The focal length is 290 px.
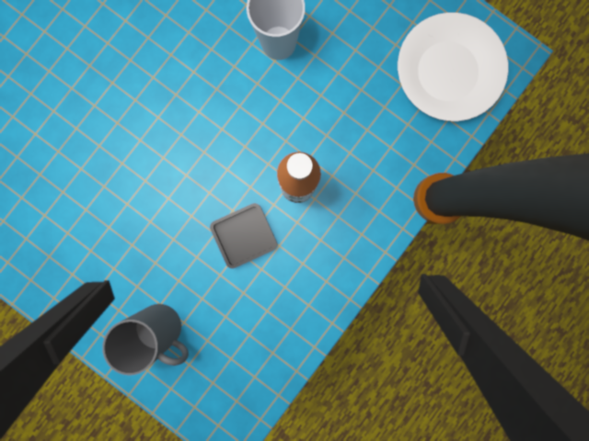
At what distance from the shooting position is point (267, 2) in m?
0.486

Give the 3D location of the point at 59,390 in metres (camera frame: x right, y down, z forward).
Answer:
(-1.074, 0.776, 1.347)

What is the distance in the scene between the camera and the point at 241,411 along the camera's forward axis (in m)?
0.520

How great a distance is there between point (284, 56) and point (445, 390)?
1.530 meters

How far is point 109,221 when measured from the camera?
0.530 m

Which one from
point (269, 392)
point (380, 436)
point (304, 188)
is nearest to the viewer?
point (304, 188)

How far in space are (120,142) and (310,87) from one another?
360 mm

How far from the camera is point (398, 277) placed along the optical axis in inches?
53.77

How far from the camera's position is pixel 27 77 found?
1.764ft

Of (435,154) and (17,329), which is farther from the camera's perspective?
(17,329)

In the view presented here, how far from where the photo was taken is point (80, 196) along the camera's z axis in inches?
20.91

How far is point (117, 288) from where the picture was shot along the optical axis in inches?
20.72

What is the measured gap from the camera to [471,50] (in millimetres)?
536

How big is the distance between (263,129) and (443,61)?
349mm

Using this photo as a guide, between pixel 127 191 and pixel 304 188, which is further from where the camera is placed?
pixel 127 191

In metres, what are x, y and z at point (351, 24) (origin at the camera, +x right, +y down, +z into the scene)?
(0.104, -0.361, 0.542)

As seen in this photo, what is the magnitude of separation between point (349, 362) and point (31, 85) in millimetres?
1417
